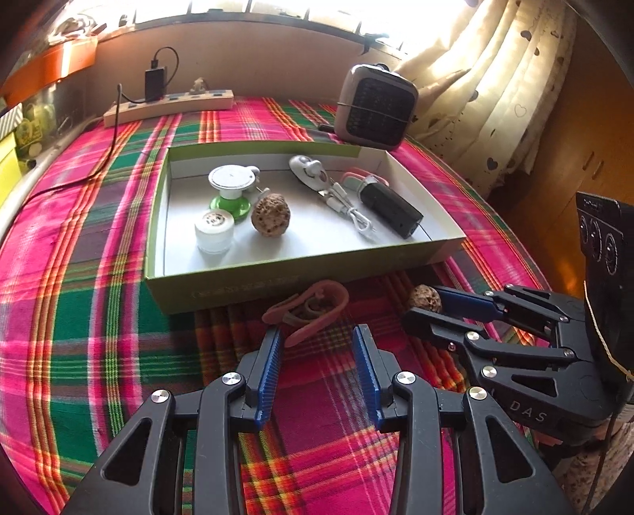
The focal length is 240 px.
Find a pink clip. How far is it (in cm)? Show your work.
Pixel: (313, 310)
Opposite edges: (298, 293), (318, 330)
Size in pixels = √((318 − 298)² + (330 − 293)²) = 42 px
Real size ≈ 2.3 cm
Depth = focal length × real size ÷ size in pixels = 240 × 2.3 ÷ 42 = 13.1 cm
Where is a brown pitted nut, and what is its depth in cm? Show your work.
Pixel: (272, 213)
Opposite edges: (261, 199), (281, 235)
Size in pixels = √((281 − 261)² + (235 − 199)²) = 41 px
Real size ≈ 2.8 cm
Depth = focal length × real size ÷ size in pixels = 240 × 2.8 ÷ 41 = 16.4 cm
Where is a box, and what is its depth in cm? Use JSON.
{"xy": [177, 281], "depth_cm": 10.1}
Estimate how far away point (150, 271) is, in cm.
9.9
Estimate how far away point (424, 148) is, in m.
0.481
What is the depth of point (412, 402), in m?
0.064
